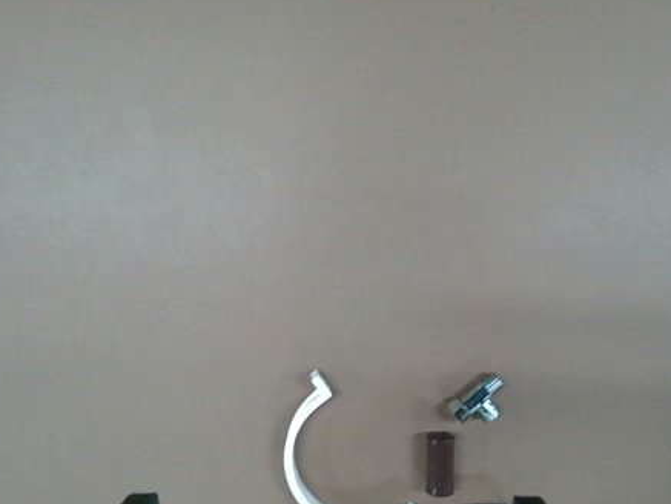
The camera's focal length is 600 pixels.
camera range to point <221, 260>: 60 cm
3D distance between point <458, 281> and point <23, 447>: 47 cm
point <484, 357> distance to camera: 60 cm
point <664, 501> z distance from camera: 61 cm
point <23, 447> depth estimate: 60 cm
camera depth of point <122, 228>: 60 cm
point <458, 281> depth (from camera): 60 cm
